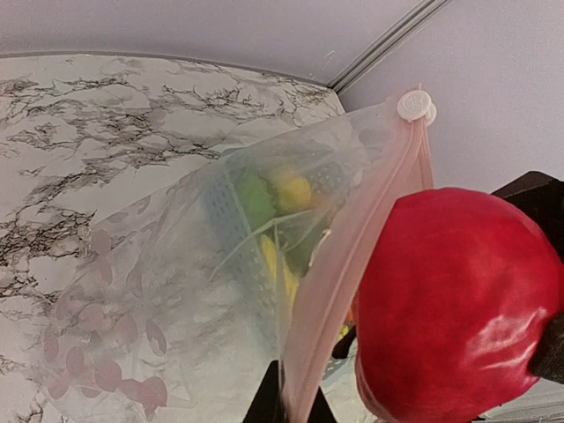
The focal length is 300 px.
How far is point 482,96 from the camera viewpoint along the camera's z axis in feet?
1.641

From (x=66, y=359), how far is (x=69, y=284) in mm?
80

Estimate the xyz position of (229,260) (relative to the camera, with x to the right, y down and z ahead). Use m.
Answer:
(-0.075, 0.056, 0.380)

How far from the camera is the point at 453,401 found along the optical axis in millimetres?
52

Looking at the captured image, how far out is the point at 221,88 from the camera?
1.623 ft

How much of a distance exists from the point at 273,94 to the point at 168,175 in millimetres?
310

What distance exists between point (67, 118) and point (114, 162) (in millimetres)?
98

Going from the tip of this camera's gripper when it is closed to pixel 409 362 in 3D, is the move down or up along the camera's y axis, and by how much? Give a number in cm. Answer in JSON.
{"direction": "up", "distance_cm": 2.1}

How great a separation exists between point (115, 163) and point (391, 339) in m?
0.378

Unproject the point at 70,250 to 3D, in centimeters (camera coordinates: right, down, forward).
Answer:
(-23.7, 3.7, 26.5)

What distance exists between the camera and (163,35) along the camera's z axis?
42.1 centimetres

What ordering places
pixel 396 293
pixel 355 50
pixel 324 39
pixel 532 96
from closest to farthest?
pixel 396 293
pixel 532 96
pixel 324 39
pixel 355 50

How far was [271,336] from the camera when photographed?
362mm

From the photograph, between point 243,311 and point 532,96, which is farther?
point 532,96

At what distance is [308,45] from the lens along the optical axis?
0.580 meters

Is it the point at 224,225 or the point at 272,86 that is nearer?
the point at 224,225

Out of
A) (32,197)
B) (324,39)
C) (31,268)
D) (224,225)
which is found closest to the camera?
(31,268)

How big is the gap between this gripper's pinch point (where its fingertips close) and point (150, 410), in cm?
26.2

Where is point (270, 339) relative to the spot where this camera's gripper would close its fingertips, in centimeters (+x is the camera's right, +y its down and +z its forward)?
(-2.2, 10.5, 26.8)

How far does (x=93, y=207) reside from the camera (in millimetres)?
297

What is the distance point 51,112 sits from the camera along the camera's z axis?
295 mm

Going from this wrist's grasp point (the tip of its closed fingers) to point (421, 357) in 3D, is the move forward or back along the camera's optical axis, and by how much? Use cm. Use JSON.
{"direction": "back", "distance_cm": 3.8}

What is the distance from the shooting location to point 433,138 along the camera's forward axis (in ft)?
1.971

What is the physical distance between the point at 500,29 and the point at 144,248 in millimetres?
766

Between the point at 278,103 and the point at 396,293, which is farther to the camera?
the point at 278,103

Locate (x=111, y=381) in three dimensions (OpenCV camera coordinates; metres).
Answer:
(-0.182, 0.169, 0.238)

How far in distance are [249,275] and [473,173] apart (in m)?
0.503
